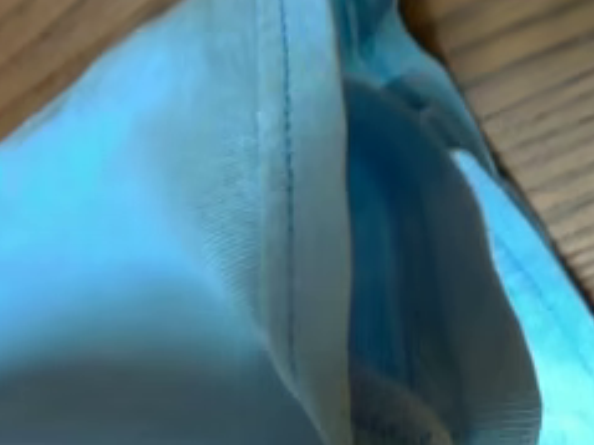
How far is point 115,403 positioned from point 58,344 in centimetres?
2.6

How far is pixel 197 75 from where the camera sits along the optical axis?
19.6 cm

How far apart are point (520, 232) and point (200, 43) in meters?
0.09

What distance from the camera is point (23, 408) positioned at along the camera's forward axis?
11.15 inches

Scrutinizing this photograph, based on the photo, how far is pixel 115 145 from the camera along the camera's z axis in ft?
0.71

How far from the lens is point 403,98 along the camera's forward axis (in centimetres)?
18.5

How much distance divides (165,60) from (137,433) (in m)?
0.13

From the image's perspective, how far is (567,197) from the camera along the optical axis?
19.7 centimetres

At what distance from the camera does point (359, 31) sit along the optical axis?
0.18 meters

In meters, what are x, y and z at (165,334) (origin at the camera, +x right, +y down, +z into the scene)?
(-0.038, 0.034, 0.249)

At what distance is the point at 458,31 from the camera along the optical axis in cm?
18.1

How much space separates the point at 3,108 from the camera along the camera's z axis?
0.743 ft

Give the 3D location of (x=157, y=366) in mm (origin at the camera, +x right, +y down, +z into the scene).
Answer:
(-42, 45, 257)

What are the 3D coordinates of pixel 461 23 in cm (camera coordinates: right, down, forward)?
(3.7, -4.5, 18.0)

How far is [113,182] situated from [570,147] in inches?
4.69

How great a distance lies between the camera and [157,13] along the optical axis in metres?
0.20
